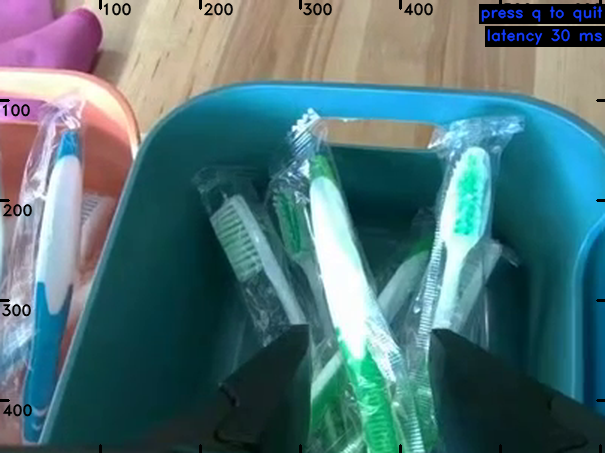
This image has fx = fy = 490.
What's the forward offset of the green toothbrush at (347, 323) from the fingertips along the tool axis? about 0.036 metres
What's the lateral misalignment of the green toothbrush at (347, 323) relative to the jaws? left: 0.004 metres
